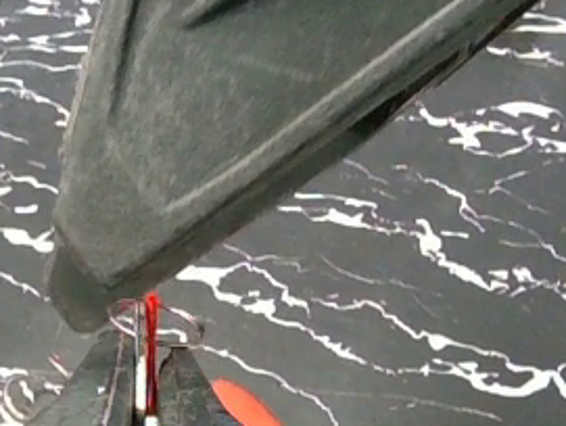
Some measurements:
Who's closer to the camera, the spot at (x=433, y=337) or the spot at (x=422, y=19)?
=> The spot at (x=422, y=19).
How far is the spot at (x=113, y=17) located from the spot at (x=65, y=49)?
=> 42.2 centimetres.
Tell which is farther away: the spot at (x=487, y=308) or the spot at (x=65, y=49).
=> The spot at (x=65, y=49).
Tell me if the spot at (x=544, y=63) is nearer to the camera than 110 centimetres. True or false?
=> True.
